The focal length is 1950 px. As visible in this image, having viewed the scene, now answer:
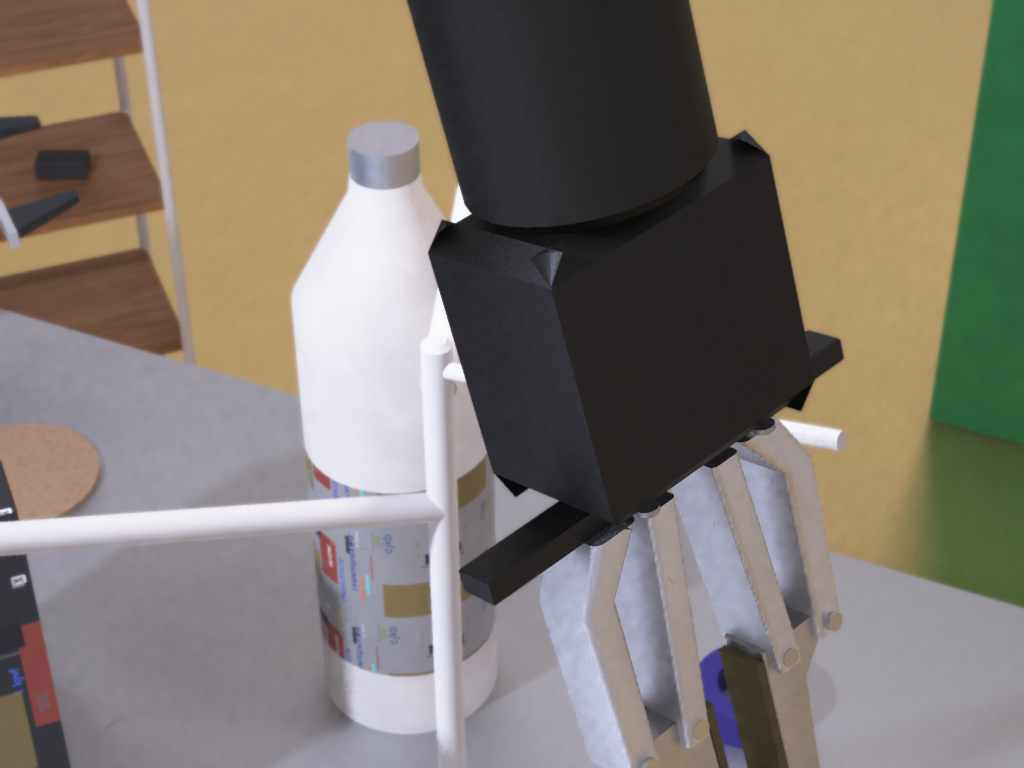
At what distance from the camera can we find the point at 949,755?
37.38 inches

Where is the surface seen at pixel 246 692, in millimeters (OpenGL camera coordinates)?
(-134, -156, -987)

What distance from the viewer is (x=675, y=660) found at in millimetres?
412

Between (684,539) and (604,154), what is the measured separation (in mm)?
744

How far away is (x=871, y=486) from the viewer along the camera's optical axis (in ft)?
8.470

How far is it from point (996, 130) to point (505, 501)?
4.862 feet

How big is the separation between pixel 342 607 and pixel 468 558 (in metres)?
0.067

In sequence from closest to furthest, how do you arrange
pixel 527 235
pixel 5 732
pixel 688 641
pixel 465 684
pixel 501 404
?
1. pixel 527 235
2. pixel 501 404
3. pixel 688 641
4. pixel 5 732
5. pixel 465 684

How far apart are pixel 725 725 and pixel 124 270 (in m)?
1.506

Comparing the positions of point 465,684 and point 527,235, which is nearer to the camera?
point 527,235

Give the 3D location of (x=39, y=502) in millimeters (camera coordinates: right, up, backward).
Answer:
(-267, -67, -1100)

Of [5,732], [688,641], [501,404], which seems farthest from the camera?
[5,732]

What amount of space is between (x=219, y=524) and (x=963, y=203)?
1992 mm

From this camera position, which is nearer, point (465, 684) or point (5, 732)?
point (5, 732)

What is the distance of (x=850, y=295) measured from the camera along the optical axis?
2.940 metres

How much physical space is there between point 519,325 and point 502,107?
0.142 ft

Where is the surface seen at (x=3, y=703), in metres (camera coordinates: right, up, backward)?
(-0.213, -0.134, -0.818)

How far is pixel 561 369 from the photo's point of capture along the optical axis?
36.3cm

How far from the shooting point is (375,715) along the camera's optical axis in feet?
3.148

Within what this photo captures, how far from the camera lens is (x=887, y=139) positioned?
10.877ft

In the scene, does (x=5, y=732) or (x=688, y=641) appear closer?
(x=688, y=641)

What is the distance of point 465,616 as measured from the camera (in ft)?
3.055

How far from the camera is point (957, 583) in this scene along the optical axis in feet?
7.972
